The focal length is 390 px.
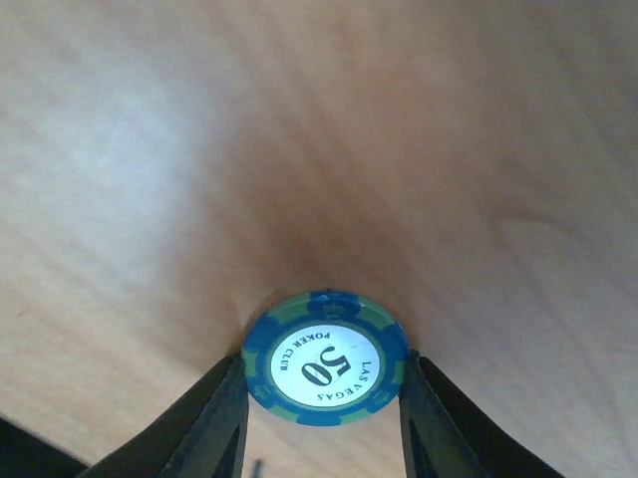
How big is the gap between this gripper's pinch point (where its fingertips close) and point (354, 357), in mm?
13

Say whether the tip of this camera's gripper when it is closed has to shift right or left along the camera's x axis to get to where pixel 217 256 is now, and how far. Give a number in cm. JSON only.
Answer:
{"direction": "left", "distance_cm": 2.2}

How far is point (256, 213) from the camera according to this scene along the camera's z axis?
78mm

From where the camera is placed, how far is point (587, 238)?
0.272ft

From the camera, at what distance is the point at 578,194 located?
0.258ft

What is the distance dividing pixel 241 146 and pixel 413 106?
3.2 centimetres

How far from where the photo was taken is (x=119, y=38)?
0.210 feet

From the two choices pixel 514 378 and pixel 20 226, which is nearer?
pixel 20 226

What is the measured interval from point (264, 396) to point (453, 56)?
0.265ft

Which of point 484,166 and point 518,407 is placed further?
point 518,407

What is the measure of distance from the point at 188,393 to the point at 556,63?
0.289 feet

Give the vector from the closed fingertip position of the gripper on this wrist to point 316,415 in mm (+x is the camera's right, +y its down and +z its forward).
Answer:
(-2, 9, -2)

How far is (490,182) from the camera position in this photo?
0.252 ft

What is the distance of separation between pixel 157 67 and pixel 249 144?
0.02m

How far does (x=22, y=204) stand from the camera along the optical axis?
0.248ft

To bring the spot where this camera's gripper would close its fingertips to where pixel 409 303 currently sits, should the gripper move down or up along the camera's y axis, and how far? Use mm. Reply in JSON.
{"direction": "up", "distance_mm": 19}

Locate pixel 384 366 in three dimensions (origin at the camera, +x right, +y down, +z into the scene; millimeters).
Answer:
(15, 29, 89)

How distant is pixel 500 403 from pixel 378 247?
0.194 feet

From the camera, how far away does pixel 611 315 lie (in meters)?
0.09

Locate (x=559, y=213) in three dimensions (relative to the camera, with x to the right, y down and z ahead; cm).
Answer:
(5.0, -0.5, 8.0)

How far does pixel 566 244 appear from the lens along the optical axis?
83mm

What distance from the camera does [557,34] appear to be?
66 mm

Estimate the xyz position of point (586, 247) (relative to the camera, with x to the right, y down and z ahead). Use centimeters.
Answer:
(5.8, 0.2, 8.4)

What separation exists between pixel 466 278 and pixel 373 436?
5.3 cm

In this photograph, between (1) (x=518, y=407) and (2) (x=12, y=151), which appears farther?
(1) (x=518, y=407)
